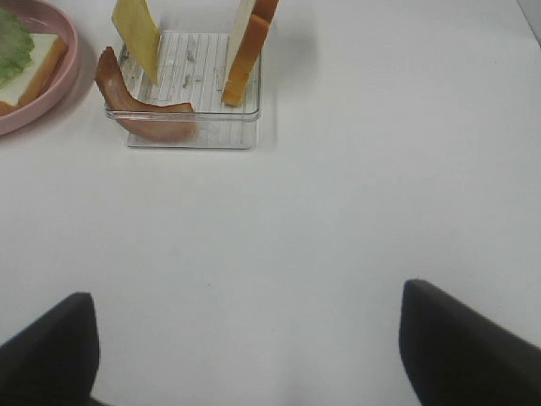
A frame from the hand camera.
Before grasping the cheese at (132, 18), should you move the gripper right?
no
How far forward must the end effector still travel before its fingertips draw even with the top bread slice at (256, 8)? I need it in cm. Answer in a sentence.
In the gripper's forward direction, the gap from the tips to the top bread slice at (256, 8) measures 30 cm.
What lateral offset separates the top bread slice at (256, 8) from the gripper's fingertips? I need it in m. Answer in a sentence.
The horizontal offset in the image from the tool tip to the top bread slice at (256, 8) is 0.02 m right.
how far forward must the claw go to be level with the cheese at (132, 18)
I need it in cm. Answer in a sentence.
Counting only the direction the gripper points, the cheese at (132, 18) is ahead of the jaw tips by 39 cm.
